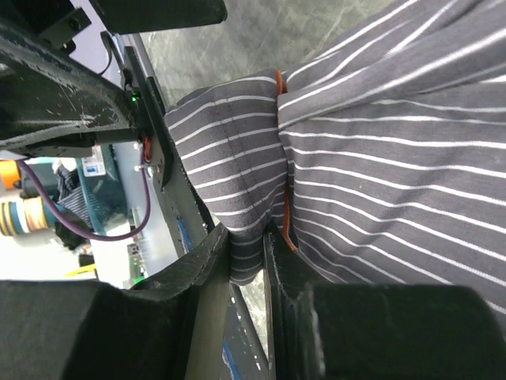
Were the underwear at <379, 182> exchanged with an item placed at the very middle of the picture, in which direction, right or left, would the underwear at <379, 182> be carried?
left
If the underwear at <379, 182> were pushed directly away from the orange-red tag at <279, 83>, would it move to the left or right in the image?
right
